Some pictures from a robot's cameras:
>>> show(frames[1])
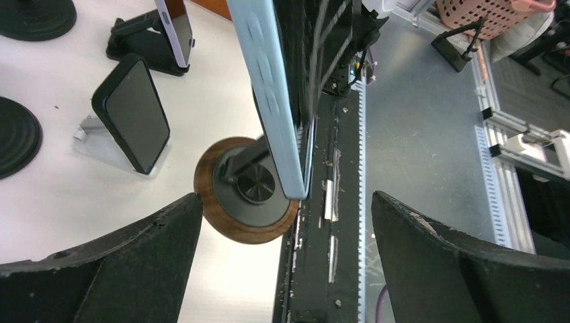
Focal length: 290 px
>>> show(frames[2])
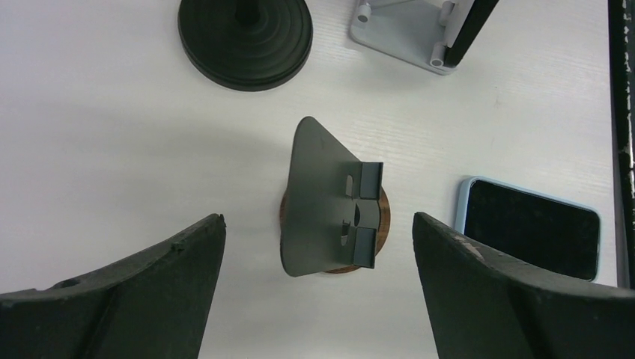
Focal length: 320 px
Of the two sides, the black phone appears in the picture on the right.
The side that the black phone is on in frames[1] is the left.
